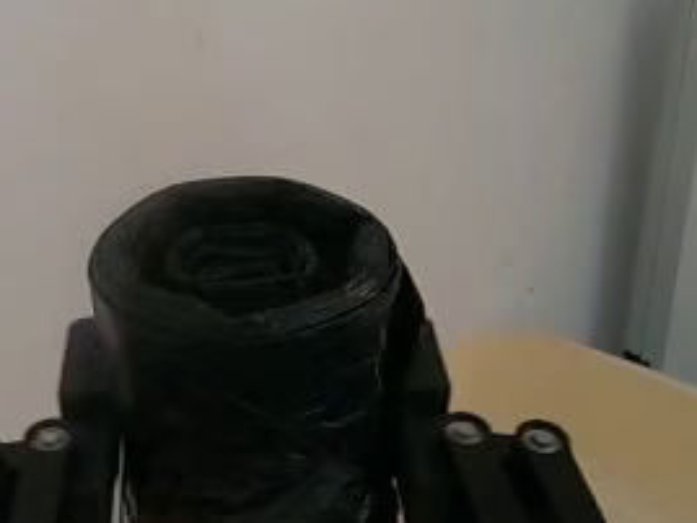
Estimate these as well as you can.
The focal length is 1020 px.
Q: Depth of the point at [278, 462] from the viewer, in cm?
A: roughly 15.2cm
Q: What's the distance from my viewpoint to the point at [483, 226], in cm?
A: roughly 74.9cm
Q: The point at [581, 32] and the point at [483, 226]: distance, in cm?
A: roughly 18.2cm
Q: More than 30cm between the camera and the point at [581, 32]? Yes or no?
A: yes
